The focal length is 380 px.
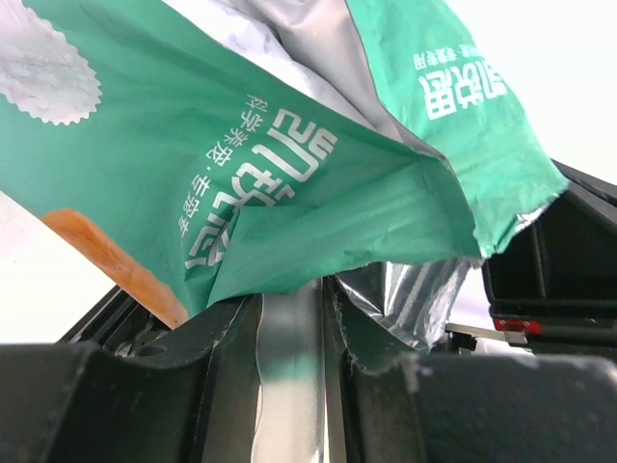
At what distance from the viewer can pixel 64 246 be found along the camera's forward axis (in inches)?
13.70

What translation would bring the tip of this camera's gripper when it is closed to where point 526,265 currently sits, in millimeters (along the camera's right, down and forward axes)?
(105, -4, 22)

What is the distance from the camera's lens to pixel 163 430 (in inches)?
2.11

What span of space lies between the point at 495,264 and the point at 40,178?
195mm

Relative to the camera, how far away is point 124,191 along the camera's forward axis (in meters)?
0.133

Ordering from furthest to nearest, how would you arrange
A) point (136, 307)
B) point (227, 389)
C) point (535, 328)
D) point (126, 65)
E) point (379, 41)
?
point (136, 307), point (535, 328), point (126, 65), point (379, 41), point (227, 389)

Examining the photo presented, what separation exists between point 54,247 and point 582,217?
1.271 ft

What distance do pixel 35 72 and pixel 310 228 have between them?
4.44 inches

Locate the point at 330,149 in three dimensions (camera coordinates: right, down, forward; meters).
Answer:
(0.007, -0.025, 0.109)

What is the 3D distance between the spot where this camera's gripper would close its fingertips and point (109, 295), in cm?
34.4

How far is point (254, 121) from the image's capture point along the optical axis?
0.373 feet

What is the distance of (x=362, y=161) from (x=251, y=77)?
40 mm

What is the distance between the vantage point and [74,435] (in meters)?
0.034

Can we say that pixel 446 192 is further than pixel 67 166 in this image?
No

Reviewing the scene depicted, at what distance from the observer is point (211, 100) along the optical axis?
117 mm

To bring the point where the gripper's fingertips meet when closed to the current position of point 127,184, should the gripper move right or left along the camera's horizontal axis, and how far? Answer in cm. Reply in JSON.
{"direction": "left", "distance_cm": 5.8}

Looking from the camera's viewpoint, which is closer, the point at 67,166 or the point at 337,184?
the point at 337,184

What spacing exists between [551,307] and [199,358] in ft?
0.531

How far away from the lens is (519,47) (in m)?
0.488

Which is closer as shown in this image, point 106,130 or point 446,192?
point 446,192

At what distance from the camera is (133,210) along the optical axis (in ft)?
0.440

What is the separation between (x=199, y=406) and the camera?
0.200 feet

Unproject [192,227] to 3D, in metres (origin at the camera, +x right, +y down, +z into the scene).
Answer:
(-0.037, -0.003, 0.123)

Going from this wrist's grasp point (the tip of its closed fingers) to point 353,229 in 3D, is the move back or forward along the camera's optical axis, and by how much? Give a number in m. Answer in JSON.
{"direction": "back", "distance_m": 0.046}

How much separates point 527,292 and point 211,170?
150 millimetres

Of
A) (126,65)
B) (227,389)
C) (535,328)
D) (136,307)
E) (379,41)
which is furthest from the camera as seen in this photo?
(136,307)

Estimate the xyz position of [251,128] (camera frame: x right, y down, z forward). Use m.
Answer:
(-0.017, -0.032, 0.115)
